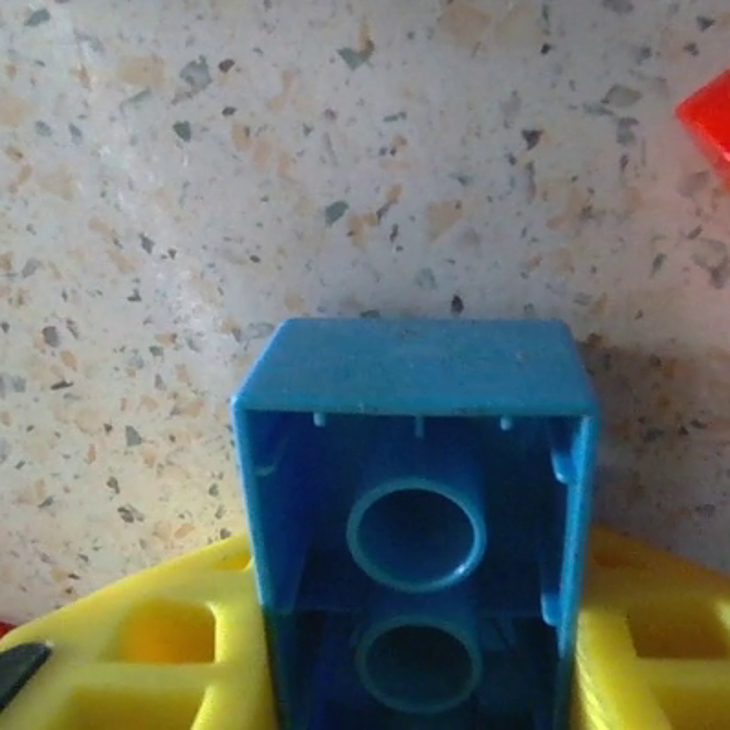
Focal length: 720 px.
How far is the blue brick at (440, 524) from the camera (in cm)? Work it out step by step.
Actual span ≈ 3.0 cm
Endpoints: (250, 524), (586, 524)
Apparent span = 586 - 250 = 336 px
Depth = focal length · actual span / apparent span = 720 · 3.0 / 336 = 6.4 cm
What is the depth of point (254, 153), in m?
0.080
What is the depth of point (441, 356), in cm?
7.0
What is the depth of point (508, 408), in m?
0.060
